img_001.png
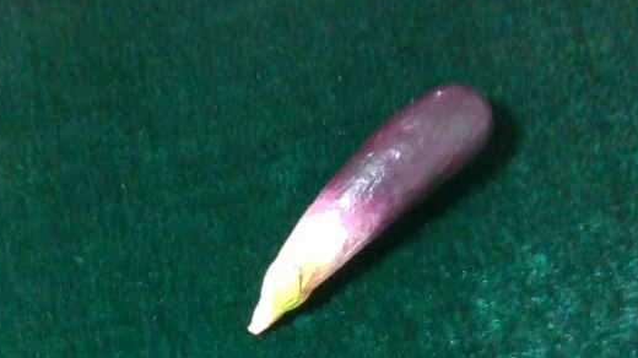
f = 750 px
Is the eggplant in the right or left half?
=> right
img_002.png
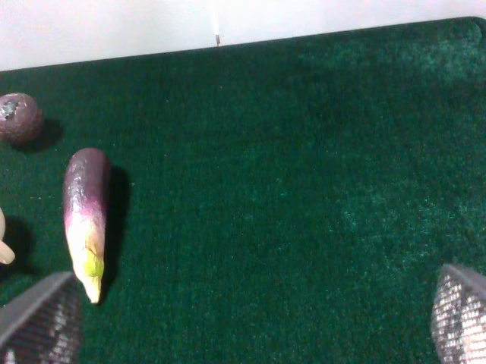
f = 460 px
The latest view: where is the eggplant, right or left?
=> left
